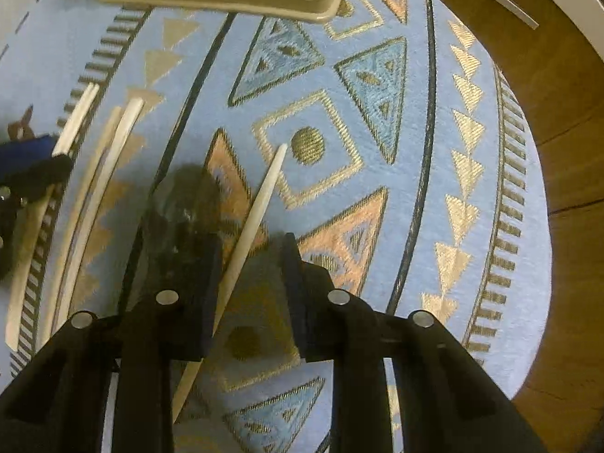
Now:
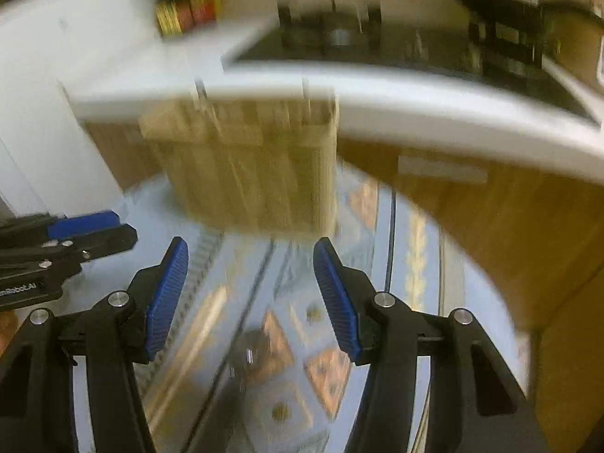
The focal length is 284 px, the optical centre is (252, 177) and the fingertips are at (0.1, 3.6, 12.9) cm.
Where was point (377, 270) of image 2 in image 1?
[413, 83]
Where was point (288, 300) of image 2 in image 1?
[255, 112]
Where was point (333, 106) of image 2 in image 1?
out of view
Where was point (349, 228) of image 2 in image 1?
[363, 9]
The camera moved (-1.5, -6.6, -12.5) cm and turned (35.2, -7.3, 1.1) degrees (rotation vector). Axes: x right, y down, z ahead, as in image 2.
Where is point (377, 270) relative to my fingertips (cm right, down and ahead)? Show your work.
Match in image 1: (413, 83)
Lens distortion: large, but it mostly cancels out here
With the camera's turn undone = (413, 83) rotated by (-35.2, 7.3, -1.1) degrees = (463, 259)
Disparity in x = 463 - 377 = 86 px
Pixels from centre = 463 - 252 = 211 px
Depth = (focal length · move right - pixels from centre · move ahead) / disparity = (284 · (-1.5) - 211 · (-12.5)) / 86 = (-426 - (-2637.5)) / 86 = 2211.5 / 86 = 25.7 cm
Right of the camera ≈ 12.8 cm
Down from the camera ≈ 9.5 cm
From the fingertips = (right, down, depth) - fingertips = (12.8, 9.5, 25.7) - (0.1, 3.6, 12.9) = (12.7, 5.9, 12.8) cm
Is that point where the fingertips would close? no
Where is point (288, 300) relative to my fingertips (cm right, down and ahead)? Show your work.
Match in image 1: (255, 112)
Lens distortion: small
With the camera's turn undone = (255, 112) rotated by (-35.2, 7.3, -1.1) degrees = (294, 294)
Disparity in x = 294 - 288 = 6 px, too small to triangulate
Estimated depth ≈ 26.0 cm
Right of the camera ≈ 3.6 cm
Down from the camera ≈ 12.2 cm
From the fingertips = (right, down, depth) - fingertips = (3.6, 12.2, 26.0) - (0.1, 3.6, 12.9) = (3.5, 8.6, 13.1) cm
Is that point where the fingertips would close? no
